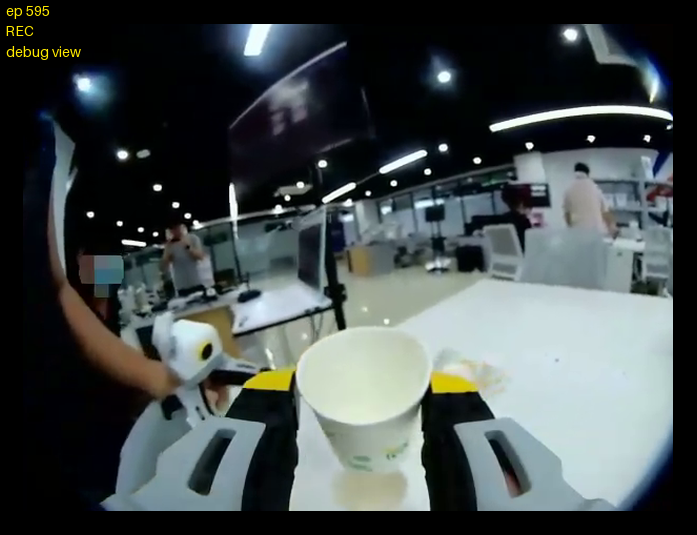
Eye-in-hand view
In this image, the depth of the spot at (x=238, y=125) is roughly 65.4 cm.
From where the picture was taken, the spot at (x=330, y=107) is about 45.3 cm away.
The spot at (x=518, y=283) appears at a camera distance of 85.1 cm.
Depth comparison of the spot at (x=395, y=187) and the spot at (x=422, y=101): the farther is the spot at (x=395, y=187).
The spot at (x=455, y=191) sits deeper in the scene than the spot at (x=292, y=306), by 427.4 cm.
